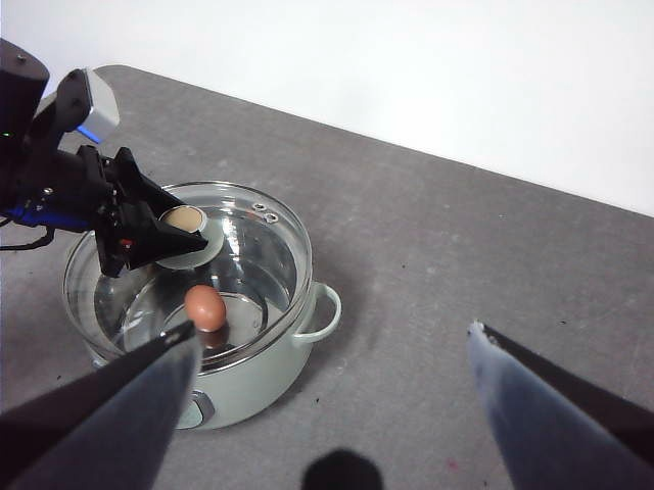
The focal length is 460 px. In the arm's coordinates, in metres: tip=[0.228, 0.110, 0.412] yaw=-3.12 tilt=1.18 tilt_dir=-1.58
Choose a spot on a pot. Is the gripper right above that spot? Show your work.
Pot: pixel (257, 384)
Spot straight below the gripper: below the picture
Error right in the picture ≈ -0.046 m
Error up in the picture ≈ 0.151 m
Picture right, in the arm's axes = (cos(yaw), sin(yaw)) = (cos(-3.12), sin(-3.12)) = (-1.000, -0.022)
Picture up, in the arm's axes = (-sin(yaw), cos(yaw)) = (0.022, -1.000)
Move = error right × picture right + error up × picture up = -0.046 × (-1.000, -0.022) + 0.151 × (0.022, -1.000) = (0.049, -0.150) m
New position = tip + move = (0.228, 0.110) + (0.049, -0.150) = (0.277, -0.040) m
Length of the move = √(0.049² + (-0.150)²) = 0.158 m
Lined up (within 0.02 m)? 0.158 ≥ 0.02, so no
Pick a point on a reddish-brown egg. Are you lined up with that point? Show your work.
Reddish-brown egg: pixel (206, 307)
Spot straight below the gripper: below the picture
Error right in the picture ≈ -0.111 m
Error up in the picture ≈ 0.235 m
Picture right, in the arm's axes = (cos(yaw), sin(yaw)) = (cos(-3.12), sin(-3.12)) = (-1.000, -0.022)
Picture up, in the arm's axes = (-sin(yaw), cos(yaw)) = (0.022, -1.000)
Move = error right × picture right + error up × picture up = -0.111 × (-1.000, -0.022) + 0.235 × (0.022, -1.000) = (0.116, -0.233) m
New position = tip + move = (0.228, 0.110) + (0.116, -0.233) = (0.344, -0.123) m
Length of the move = √(0.116² + (-0.233)²) = 0.260 m
Lined up (within 0.02 m)? 0.260 ≥ 0.02, so no
